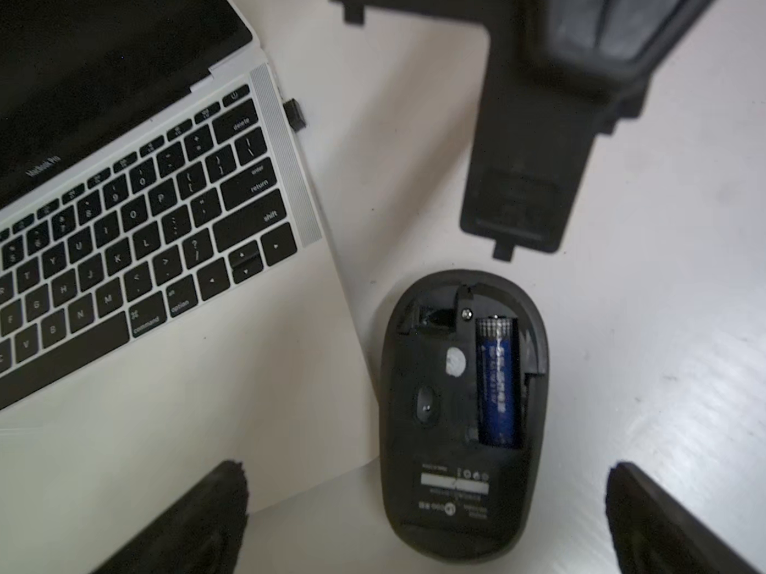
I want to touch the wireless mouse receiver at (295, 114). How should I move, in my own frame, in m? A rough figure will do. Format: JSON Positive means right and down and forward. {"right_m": -0.07, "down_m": -0.07, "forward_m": 0.15}
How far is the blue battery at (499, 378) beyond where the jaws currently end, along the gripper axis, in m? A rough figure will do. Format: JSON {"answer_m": 0.04}
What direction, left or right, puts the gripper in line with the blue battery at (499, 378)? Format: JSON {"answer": "right"}
